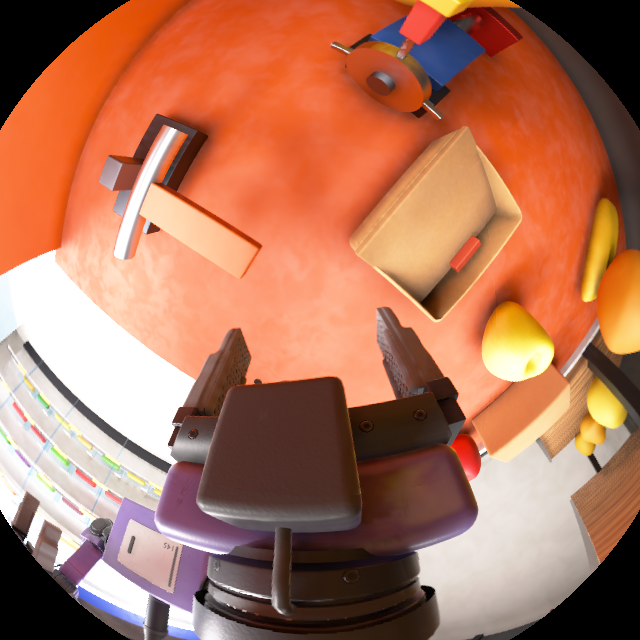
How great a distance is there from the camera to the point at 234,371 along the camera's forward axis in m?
0.129

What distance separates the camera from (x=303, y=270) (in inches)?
10.37

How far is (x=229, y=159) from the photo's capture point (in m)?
0.197

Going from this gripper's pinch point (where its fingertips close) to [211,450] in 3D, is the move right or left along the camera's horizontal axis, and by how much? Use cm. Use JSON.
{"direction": "left", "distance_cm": 1.6}

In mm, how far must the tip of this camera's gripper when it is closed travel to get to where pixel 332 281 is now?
128

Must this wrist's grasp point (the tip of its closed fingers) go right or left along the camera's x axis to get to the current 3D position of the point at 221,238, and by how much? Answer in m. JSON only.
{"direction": "left", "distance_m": 0.064}

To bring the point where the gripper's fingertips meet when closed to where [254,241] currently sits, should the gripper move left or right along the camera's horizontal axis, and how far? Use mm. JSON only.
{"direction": "left", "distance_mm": 41}

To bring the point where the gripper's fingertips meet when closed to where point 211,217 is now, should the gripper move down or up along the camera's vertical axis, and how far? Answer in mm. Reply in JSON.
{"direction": "up", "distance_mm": 85}

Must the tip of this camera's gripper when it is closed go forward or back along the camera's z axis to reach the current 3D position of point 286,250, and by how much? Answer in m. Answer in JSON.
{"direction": "forward", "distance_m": 0.094}

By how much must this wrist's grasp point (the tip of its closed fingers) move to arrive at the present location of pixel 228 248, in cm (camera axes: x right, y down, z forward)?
(-6.0, -6.3, -0.8)

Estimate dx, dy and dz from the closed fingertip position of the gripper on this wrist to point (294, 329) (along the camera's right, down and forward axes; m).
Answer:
(-0.027, 0.003, 0.143)

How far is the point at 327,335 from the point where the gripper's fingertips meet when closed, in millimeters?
150

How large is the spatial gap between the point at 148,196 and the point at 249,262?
106 millimetres

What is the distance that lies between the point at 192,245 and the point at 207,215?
2.6cm

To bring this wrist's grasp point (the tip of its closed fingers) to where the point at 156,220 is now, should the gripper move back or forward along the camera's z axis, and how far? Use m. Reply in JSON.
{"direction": "back", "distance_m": 0.025}

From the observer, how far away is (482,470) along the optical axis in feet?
7.663

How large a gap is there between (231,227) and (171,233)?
0.051m

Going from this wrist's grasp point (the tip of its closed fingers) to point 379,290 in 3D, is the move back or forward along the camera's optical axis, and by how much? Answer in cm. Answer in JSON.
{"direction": "forward", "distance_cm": 11.8}

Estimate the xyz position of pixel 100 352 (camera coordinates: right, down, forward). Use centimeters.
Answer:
(-197.9, 29.3, 131.5)

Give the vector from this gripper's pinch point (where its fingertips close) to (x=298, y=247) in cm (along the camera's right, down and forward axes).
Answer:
(-1.8, -9.4, 9.3)
